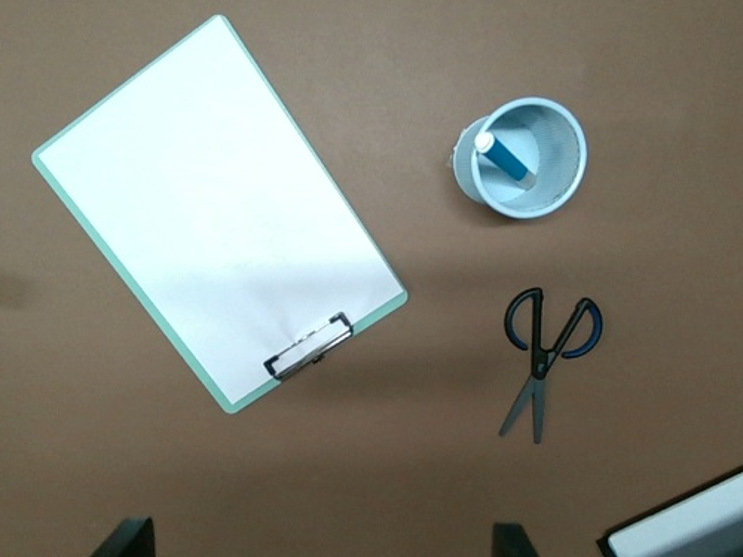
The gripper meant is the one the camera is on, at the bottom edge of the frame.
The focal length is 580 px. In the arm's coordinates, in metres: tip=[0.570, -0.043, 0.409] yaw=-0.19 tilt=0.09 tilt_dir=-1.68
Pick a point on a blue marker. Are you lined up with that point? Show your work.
Blue marker: at (508, 156)
Going straight down, the gripper lands at: (347, 302)
Gap right in the image ≈ 0.142 m
Gap up in the image ≈ 0.132 m
Image right, in the arm's axes = (cos(yaw), sin(yaw)) = (cos(-0.19), sin(-0.19)) = (0.982, -0.189)
Image up, in the arm's axes = (-sin(yaw), cos(yaw)) = (0.189, 0.982)
Move = gap right * image right + gap up * image up = 0.142 * (0.982, -0.189) + 0.132 * (0.189, 0.982) = (0.164, 0.103) m
New position = tip + move = (0.570, -0.043) + (0.164, 0.103) = (0.734, 0.060) m
Length of the move = sqrt(0.164^2 + 0.103^2) = 0.194 m
Lined up (within 0.02 m)? 0.194 >= 0.02, so no
